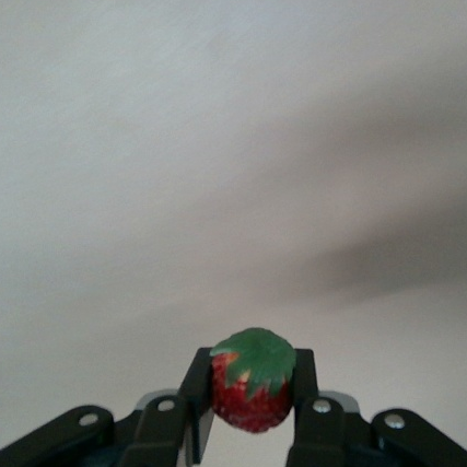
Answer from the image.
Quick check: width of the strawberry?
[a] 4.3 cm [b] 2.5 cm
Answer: [b]
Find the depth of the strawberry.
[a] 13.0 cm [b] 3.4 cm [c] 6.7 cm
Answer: [a]
